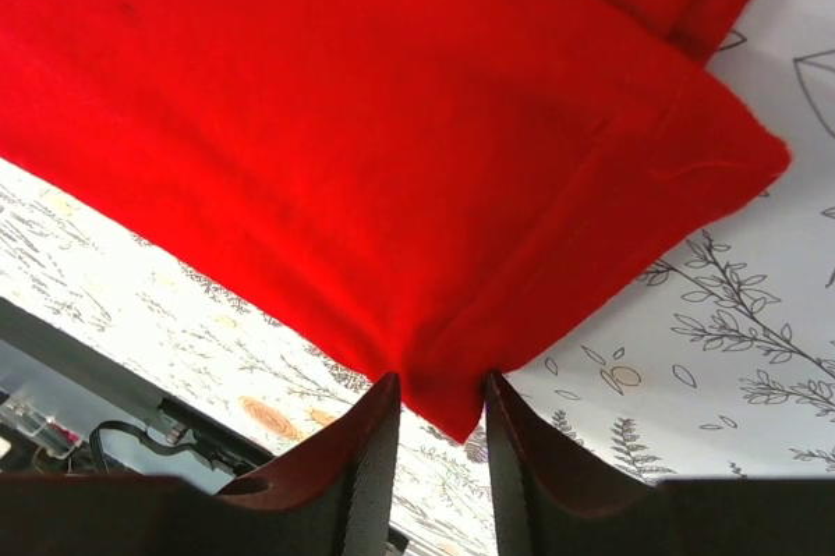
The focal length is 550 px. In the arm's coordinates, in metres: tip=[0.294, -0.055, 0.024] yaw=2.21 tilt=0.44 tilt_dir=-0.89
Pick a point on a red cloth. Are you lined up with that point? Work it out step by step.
Red cloth: pixel (425, 163)
Spot straight below the gripper: (444, 377)
Error right in the picture ≈ -0.006 m
Error up in the picture ≈ 0.063 m
Picture right, in the arm's axes = (cos(yaw), sin(yaw)) = (cos(2.21), sin(2.21)) = (-0.597, 0.803)
Picture up, in the arm's axes = (-sin(yaw), cos(yaw)) = (-0.803, -0.597)
Move = error right * picture right + error up * picture up = -0.006 * (-0.597, 0.803) + 0.063 * (-0.803, -0.597) = (-0.047, -0.042) m
Target = tip + move = (0.294, -0.055) + (-0.047, -0.042) = (0.247, -0.097) m
Length of the move = sqrt((-0.047)^2 + (-0.042)^2) = 0.063 m
Lined up (within 0.02 m)? 0.063 >= 0.02, so no
